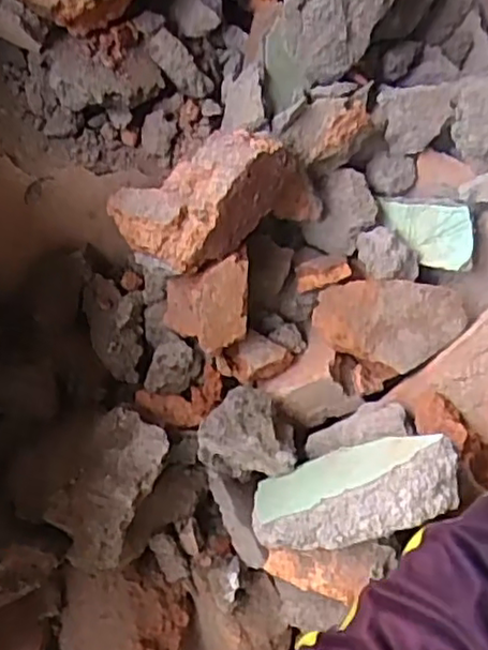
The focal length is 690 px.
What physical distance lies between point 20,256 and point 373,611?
13.72 inches

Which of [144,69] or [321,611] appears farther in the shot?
[144,69]

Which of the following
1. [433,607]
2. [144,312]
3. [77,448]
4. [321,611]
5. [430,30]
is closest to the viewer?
[433,607]

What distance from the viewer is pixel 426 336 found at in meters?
0.47

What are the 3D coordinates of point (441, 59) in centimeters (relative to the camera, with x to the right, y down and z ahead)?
(15.5, -21.1, 57.6)

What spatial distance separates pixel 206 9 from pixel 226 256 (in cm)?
18.8

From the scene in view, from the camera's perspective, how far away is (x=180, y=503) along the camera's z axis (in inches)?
17.62

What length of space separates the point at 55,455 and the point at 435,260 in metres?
0.29

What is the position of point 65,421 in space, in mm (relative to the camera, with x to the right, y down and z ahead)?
(-124, 67, 469)

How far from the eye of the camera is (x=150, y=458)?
0.41 metres

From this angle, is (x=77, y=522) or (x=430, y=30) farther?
(x=430, y=30)

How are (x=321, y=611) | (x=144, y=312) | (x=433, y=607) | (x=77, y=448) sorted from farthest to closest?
(x=144, y=312), (x=77, y=448), (x=321, y=611), (x=433, y=607)

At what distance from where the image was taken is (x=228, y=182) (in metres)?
0.42

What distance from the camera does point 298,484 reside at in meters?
0.41

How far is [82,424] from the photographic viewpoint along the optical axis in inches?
17.89

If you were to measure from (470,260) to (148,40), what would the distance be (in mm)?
272

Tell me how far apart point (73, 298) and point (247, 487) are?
0.18 m

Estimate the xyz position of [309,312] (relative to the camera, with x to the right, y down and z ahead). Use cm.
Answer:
(4.6, -0.9, 50.6)

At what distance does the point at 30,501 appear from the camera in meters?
0.43

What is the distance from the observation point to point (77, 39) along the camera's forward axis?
460 mm

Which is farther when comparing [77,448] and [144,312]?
[144,312]

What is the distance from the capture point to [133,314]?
1.563 feet

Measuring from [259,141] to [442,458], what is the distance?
0.703 ft
